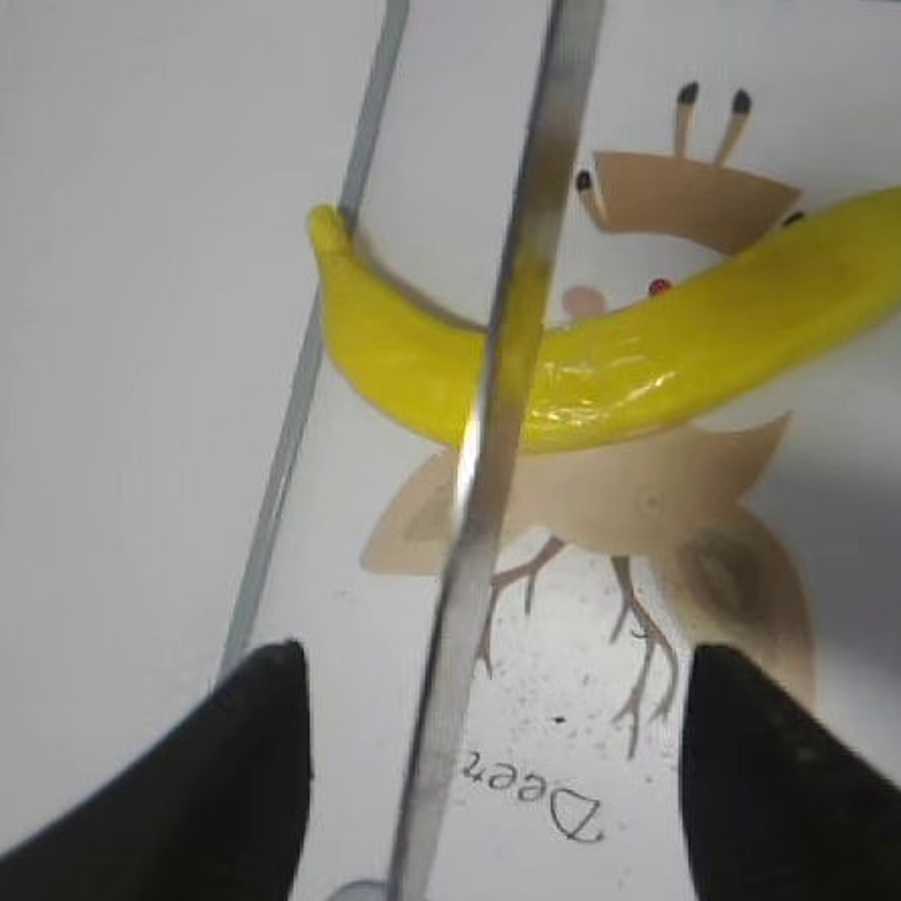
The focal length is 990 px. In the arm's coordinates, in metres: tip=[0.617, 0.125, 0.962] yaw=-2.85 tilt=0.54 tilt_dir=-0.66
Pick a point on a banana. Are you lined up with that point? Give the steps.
Banana: pixel (628, 373)
Spot straight below the gripper: (682, 611)
Offset right in the image: about -0.010 m
Offset up in the image: about 0.066 m
Image right, in the arm's axes = (cos(yaw), sin(yaw)) = (cos(-2.85), sin(-2.85)) = (-0.958, -0.287)
Image up, in the arm's axes = (-sin(yaw), cos(yaw)) = (0.287, -0.958)
Move = offset right * image right + offset up * image up = -0.010 * (-0.958, -0.287) + 0.066 * (0.287, -0.958) = (0.029, -0.060) m
New position = tip + move = (0.617, 0.125) + (0.029, -0.060) = (0.646, 0.065) m
Distance to move = sqrt(0.029^2 + (-0.060)^2) = 0.067 m
Lined up (within 0.02 m)? 0.067 >= 0.02, so no
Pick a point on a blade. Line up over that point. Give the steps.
Blade: pixel (565, 69)
Spot straight below the gripper: (682, 611)
Offset right in the image: about -0.034 m
Offset up in the image: about 0.163 m
Image right, in the arm's axes = (cos(yaw), sin(yaw)) = (cos(-2.85), sin(-2.85)) = (-0.958, -0.287)
Image up, in the arm's axes = (-sin(yaw), cos(yaw)) = (0.287, -0.958)
Move = offset right * image right + offset up * image up = -0.034 * (-0.958, -0.287) + 0.163 * (0.287, -0.958) = (0.079, -0.146) m
New position = tip + move = (0.617, 0.125) + (0.079, -0.146) = (0.696, -0.021) m
Distance to move = sqrt(0.079^2 + (-0.146)^2) = 0.166 m
Lined up before the move (within 0.02 m)? 0.166 >= 0.02, so no
